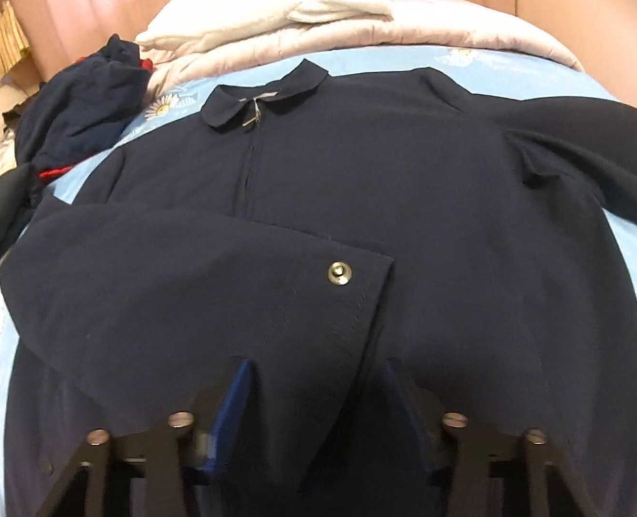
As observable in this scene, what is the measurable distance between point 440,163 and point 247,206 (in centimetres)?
13.4

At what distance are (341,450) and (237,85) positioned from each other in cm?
52.3

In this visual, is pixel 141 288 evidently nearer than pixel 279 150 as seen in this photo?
Yes

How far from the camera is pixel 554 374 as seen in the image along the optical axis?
0.10m

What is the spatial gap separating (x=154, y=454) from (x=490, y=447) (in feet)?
0.30

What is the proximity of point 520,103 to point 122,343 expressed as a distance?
34.0cm

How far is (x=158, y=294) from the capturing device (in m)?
0.15

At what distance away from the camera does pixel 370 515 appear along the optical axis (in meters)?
0.08

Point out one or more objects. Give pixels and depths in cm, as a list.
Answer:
- cuff (317, 304): 12.4 cm
- dark navy jacket (364, 175): 18.7 cm
- metal snap (339, 274): 12.9 cm

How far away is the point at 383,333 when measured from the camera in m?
0.12

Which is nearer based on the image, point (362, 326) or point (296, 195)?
point (362, 326)

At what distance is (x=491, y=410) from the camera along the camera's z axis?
0.10 metres

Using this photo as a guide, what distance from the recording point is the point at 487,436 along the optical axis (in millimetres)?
64

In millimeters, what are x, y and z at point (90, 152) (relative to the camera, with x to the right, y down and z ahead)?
(-440, -222, 425)

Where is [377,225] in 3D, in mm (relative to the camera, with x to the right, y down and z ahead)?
(33, -19, 161)

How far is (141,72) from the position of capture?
1.248 ft

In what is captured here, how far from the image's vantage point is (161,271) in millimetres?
154

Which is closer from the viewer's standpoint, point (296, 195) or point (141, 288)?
point (141, 288)
